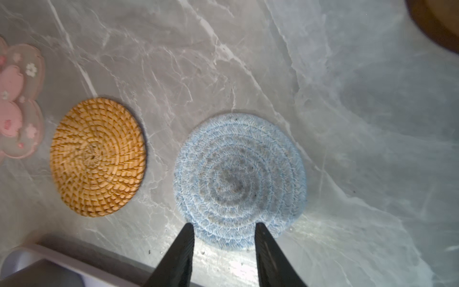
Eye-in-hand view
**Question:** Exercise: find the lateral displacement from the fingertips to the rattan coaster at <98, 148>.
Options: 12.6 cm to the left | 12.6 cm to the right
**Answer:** 12.6 cm to the left

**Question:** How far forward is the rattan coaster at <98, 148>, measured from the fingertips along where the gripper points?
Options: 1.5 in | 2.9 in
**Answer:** 2.9 in

